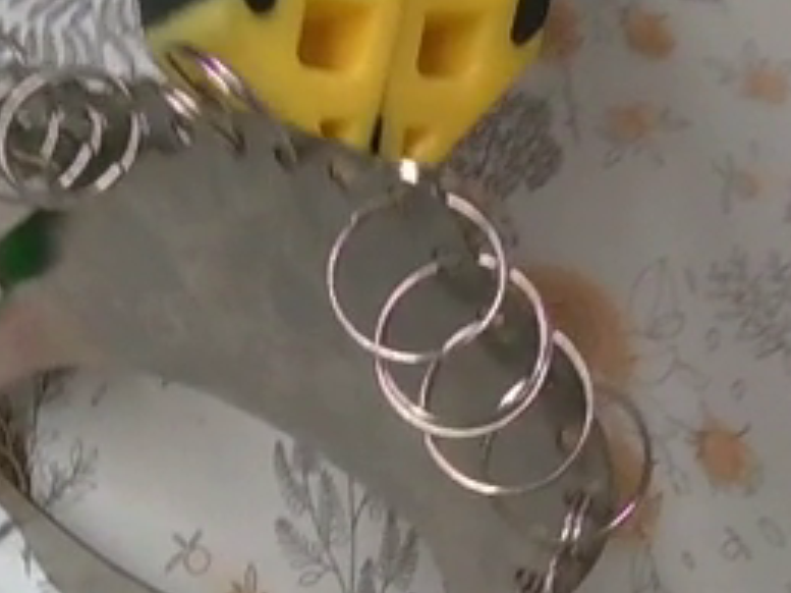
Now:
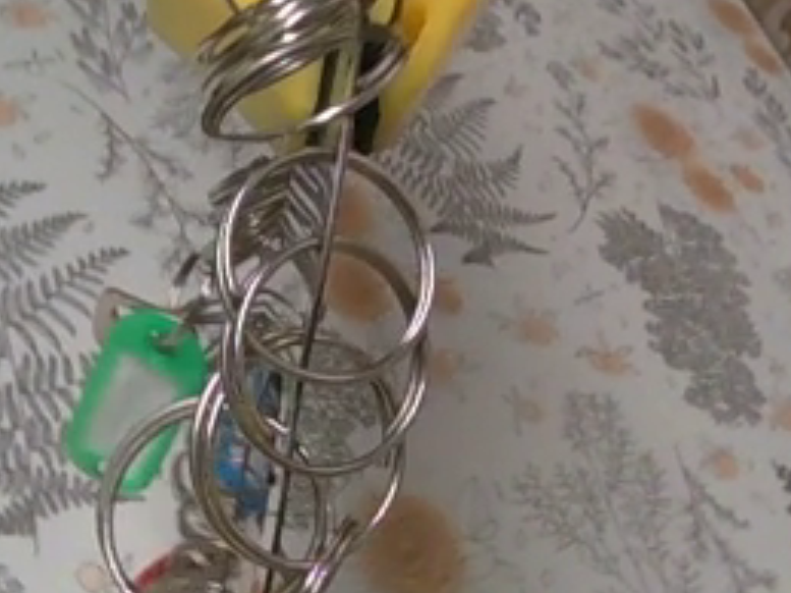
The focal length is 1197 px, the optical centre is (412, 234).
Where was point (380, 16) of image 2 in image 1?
moved
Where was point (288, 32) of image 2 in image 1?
moved
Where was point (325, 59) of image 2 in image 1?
moved
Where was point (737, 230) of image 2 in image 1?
out of view
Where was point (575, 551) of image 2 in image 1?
[780, 361]
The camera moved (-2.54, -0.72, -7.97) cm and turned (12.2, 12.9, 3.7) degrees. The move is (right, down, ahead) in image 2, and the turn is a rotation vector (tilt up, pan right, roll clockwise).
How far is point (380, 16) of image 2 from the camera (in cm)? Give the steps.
Match in image 1: it moved, so can't triangulate
Depth by eye ≈ 15.8 cm
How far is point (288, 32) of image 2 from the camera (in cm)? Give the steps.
Match in image 1: it moved, so can't triangulate
Depth by eye ≈ 15.0 cm
